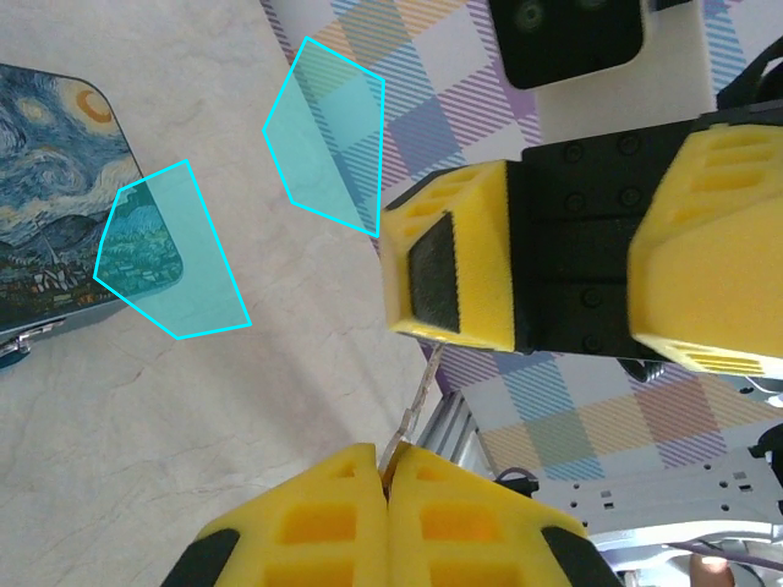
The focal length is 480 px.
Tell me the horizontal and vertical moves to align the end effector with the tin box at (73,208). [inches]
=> Left by 6.2 in, up by 0.3 in.
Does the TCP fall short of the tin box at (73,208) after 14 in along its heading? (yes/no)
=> No.
